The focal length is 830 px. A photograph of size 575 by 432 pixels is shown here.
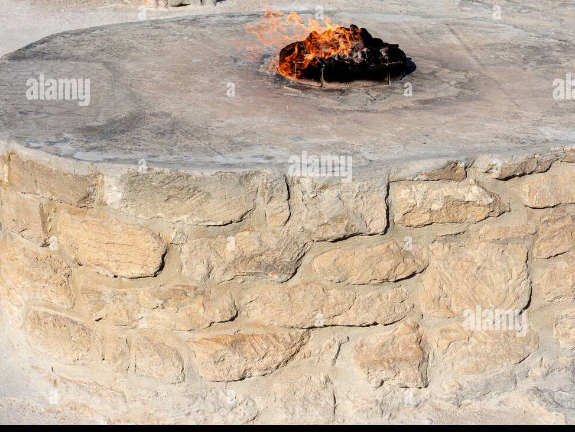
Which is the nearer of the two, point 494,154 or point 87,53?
point 494,154

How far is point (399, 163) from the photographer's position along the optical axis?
2918 mm

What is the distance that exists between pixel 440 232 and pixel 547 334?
673 millimetres

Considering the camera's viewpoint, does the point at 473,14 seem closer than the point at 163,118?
No

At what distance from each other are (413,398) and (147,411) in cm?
102

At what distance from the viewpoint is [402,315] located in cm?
308

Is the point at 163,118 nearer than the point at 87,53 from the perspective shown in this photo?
Yes

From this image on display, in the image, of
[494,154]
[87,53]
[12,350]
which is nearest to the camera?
[494,154]

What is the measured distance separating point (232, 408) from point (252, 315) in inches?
15.5

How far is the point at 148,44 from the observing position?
451cm

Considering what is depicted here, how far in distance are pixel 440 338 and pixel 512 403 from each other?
0.42 metres

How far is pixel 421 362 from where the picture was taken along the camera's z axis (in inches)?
123

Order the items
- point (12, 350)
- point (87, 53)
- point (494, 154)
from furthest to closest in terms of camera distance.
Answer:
1. point (87, 53)
2. point (12, 350)
3. point (494, 154)

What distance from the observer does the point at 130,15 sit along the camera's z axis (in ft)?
25.0

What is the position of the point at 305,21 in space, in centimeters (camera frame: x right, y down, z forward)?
(11, -119, 500)

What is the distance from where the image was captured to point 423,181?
292 centimetres

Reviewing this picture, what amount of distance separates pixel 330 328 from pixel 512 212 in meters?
0.80

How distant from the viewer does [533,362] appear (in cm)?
327

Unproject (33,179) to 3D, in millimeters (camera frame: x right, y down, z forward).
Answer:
(-936, -134, 3078)

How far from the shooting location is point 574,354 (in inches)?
131

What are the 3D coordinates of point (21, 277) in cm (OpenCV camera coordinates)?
(-106, 24, 333)

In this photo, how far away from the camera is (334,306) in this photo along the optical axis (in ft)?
9.92
